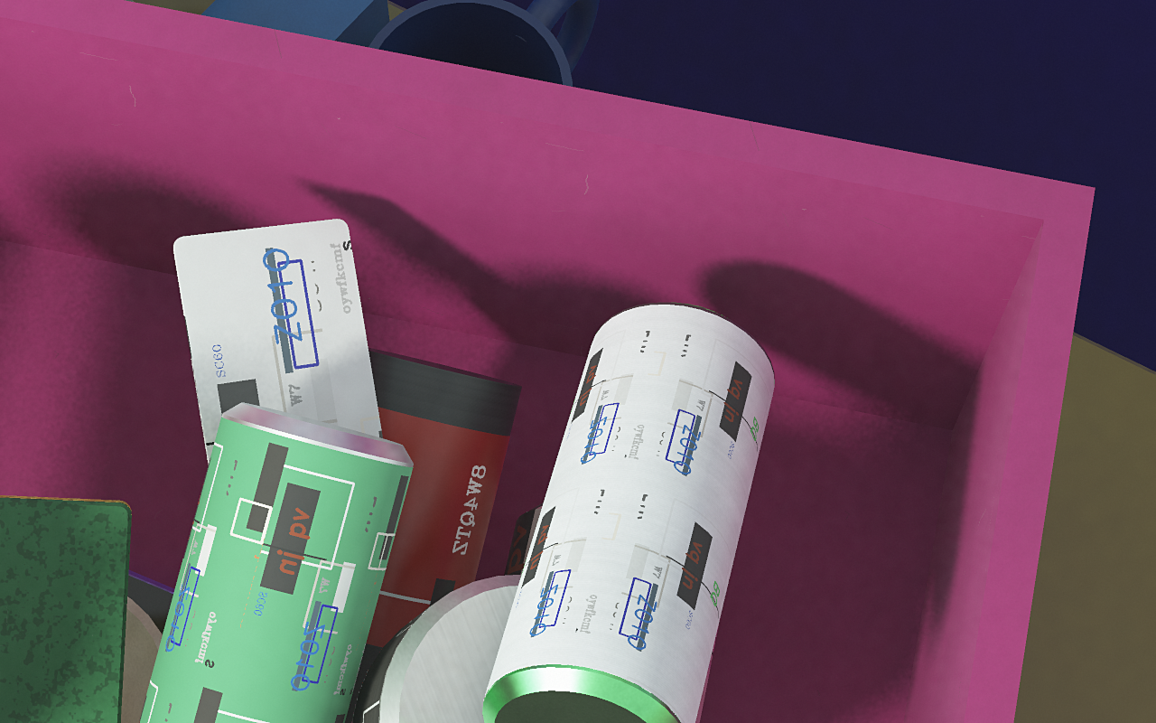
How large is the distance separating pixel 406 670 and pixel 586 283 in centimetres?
15.7

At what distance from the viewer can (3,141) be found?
2.580 feet

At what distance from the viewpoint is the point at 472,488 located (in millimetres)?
757

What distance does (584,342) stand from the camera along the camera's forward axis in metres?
0.841

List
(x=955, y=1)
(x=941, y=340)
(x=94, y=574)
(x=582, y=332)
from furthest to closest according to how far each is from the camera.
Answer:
(x=955, y=1)
(x=582, y=332)
(x=941, y=340)
(x=94, y=574)

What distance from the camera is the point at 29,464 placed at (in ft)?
2.746

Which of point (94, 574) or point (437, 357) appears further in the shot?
point (437, 357)

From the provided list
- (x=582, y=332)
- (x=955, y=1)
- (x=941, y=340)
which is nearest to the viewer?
(x=941, y=340)

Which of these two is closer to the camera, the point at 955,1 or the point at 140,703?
the point at 140,703

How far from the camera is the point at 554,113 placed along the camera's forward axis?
69.8cm

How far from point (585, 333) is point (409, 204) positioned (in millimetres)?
91

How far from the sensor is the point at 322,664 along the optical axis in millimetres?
682

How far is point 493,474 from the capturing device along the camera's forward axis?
76.4 cm

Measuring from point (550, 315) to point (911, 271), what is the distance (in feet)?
0.447

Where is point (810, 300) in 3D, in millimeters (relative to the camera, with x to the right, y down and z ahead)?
(69, -18, 771)

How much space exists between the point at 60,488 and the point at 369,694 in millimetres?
180

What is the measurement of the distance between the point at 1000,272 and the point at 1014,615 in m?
0.116

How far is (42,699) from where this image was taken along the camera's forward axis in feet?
2.367

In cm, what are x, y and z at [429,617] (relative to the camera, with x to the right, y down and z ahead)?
(-4.0, 6.8, 69.7)

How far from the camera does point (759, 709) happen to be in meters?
0.811

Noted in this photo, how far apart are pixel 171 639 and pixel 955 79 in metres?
0.789

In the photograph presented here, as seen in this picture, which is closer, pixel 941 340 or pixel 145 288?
pixel 941 340

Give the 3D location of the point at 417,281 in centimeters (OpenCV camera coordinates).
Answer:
(-5.0, -2.5, 82.2)
